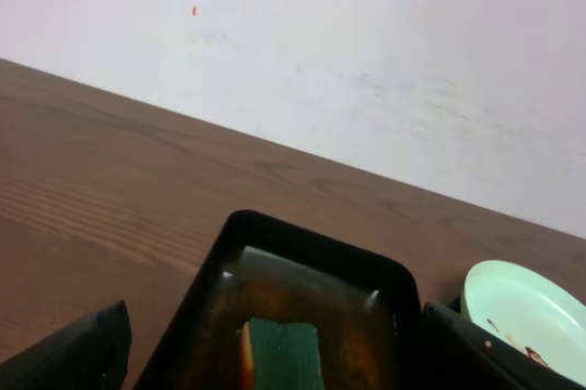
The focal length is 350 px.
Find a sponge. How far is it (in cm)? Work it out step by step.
Location: (283, 352)
Edge pixels: (240, 354), (318, 354)
Size in the image = 318 - 240 = 78 px
Physical size: about 5.4 cm
Distance from the camera = focal length * physical size / size in the image = 350 * 5.4 / 78 = 24.2 cm
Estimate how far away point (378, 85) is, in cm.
53.2
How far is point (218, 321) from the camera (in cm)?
27.9
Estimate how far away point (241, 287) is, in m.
0.315
